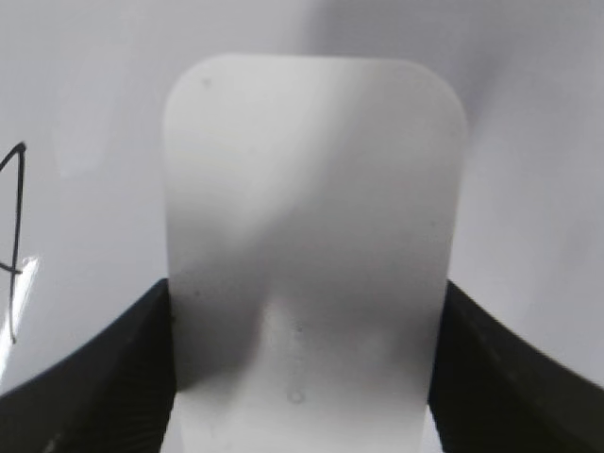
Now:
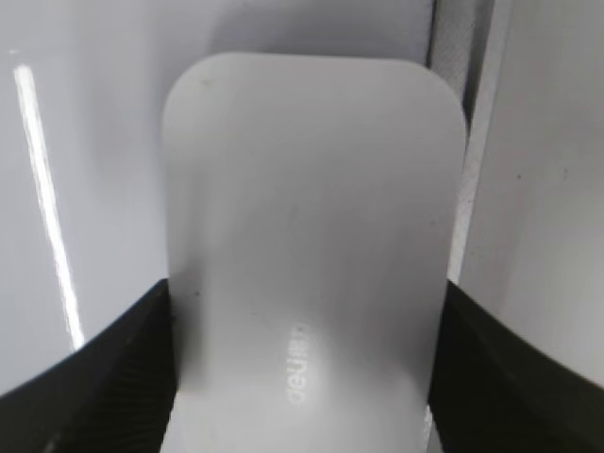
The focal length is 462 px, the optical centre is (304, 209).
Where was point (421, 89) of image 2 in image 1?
moved
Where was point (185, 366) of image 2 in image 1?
moved
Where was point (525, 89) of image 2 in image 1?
out of view
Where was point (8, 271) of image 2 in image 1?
hidden
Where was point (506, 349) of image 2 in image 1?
on the gripper
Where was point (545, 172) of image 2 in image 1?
out of view
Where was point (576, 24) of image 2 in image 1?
out of view
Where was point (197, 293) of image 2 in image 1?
moved
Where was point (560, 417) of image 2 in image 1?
on the gripper
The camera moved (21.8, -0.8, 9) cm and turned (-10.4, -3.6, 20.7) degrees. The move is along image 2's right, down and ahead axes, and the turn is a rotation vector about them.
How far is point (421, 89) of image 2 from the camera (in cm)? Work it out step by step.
Same point in image 1: it moved, so can't triangulate
Estimated depth ≈ 8.8 cm
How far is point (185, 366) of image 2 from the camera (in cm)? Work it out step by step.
Same point in image 1: it moved, so can't triangulate
Estimated depth ≈ 11.0 cm
